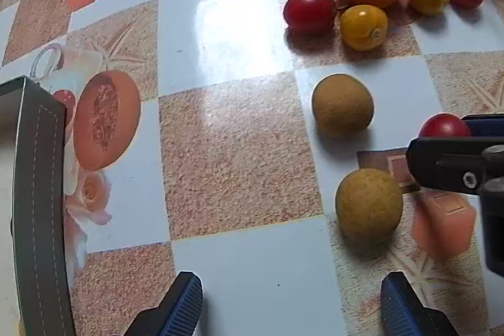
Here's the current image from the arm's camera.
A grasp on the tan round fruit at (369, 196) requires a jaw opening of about 0.024 meters.
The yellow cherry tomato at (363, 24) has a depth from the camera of 0.134 meters.
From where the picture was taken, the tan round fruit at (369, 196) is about 0.115 meters away.
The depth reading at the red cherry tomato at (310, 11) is 0.137 meters.
